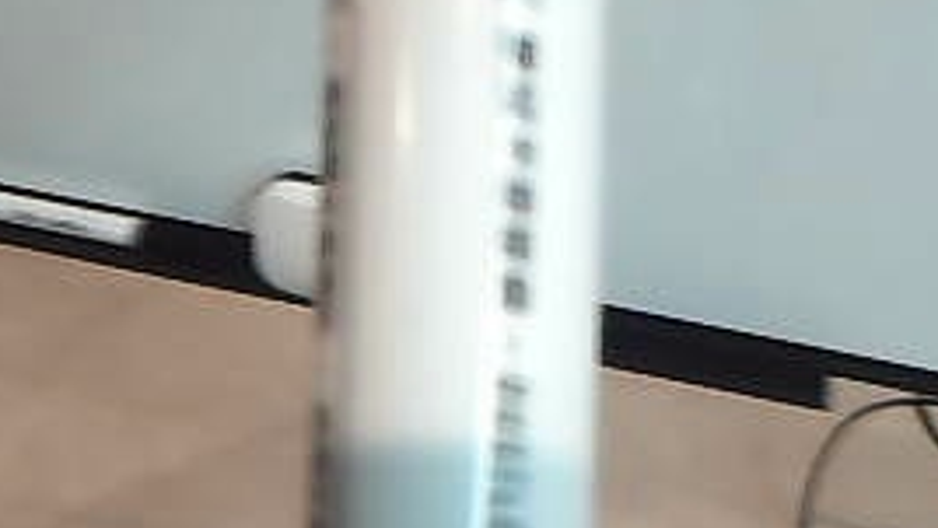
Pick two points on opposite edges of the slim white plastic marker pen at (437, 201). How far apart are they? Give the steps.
Physical span ≈ 1.4 cm
Endpoints: (332, 198), (598, 208)
Apparent span = √((598 − 332)² + (208 − 198)²) = 266 px
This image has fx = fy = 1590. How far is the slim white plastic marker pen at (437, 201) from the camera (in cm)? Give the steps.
Depth = focal length × physical span / apparent span = 1590 × 1.4 / 266 = 8.4 cm
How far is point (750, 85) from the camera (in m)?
0.689
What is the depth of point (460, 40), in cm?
8.0
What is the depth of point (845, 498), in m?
1.579
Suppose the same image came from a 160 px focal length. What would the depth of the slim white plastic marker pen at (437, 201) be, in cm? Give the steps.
Depth = focal length × physical span / apparent span = 160 × 1.4 / 266 = 0.8 cm
